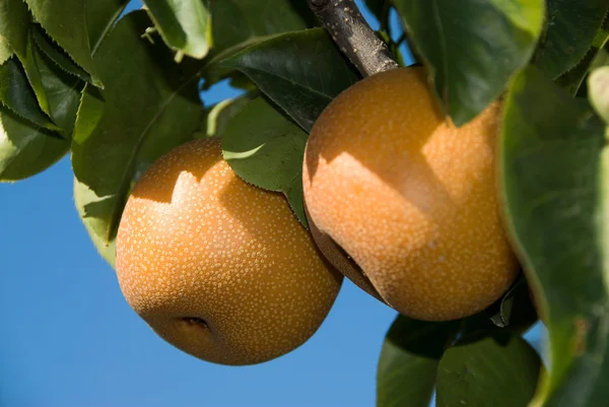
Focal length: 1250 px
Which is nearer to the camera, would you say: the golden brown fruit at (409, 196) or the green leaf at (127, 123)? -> The golden brown fruit, by the look of it.
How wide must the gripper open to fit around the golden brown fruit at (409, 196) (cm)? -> About 7.9 cm, judging by the image.
